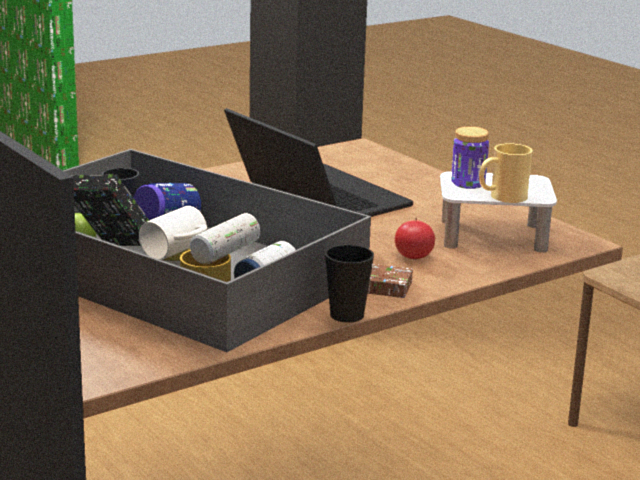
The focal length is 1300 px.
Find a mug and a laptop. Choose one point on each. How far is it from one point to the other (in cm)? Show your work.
Mug: at (171, 232), depth ~ 231.4 cm
Laptop: at (305, 169), depth ~ 261.1 cm
Offset across the image ~ 26.7 cm
Depth offset = 261.1 - 231.4 = 29.7 cm
Total distance = sqrt(offset across the image**2 + depth offset**2) = sqrt(26.7**2 + 29.7**2) = 39.9 cm
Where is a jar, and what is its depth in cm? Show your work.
Pixel: (469, 157)
Opposite edges: (468, 188), (472, 127)
Size in pixels = sqrt((472 - 468)**2 + (188 - 127)**2) = 61 px
Actual size ~ 11.9 cm
Distance = focal length * actual size / size in pixels = 1300 * 11.9 / 61 = 253.6 cm
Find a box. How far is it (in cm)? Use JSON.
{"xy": [390, 281], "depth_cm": 231.3}
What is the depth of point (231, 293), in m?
2.064
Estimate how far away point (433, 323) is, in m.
4.199
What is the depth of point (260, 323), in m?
2.150
